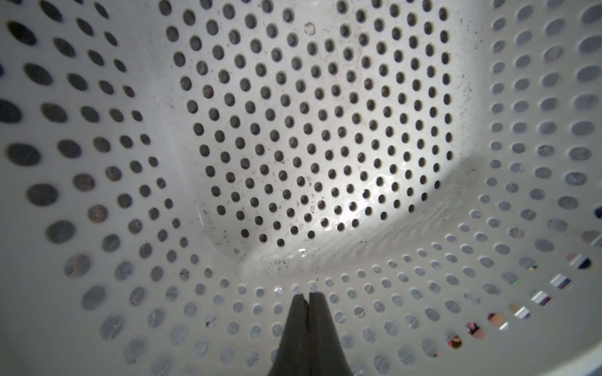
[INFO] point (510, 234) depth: 4.9 in
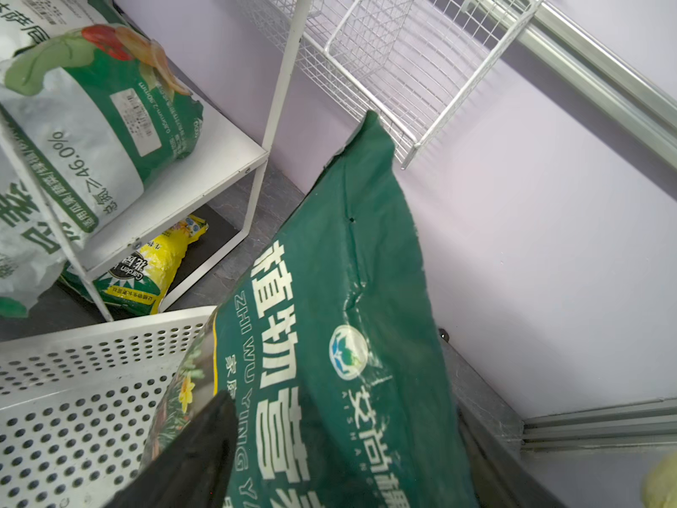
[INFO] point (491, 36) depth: 11.7 in
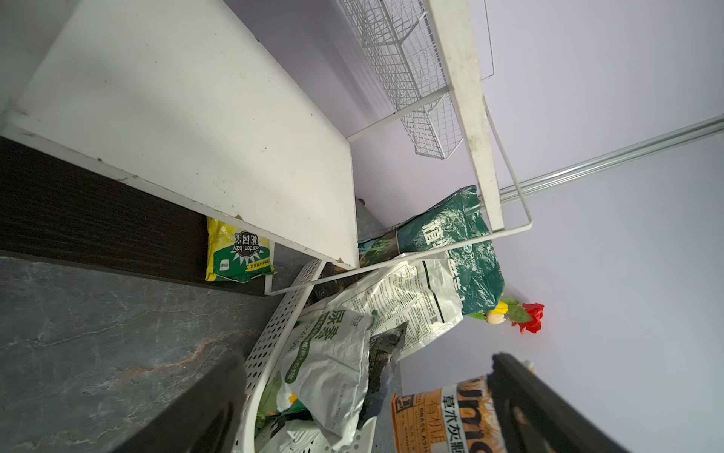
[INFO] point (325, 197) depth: 11.9 in
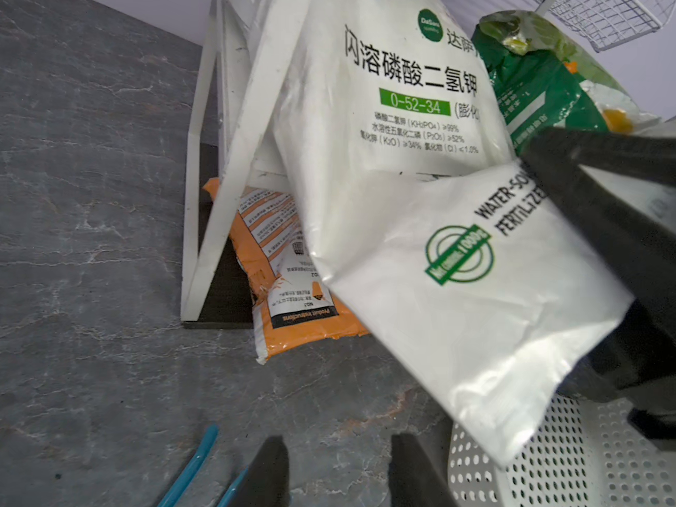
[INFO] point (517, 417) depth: 3.1 in
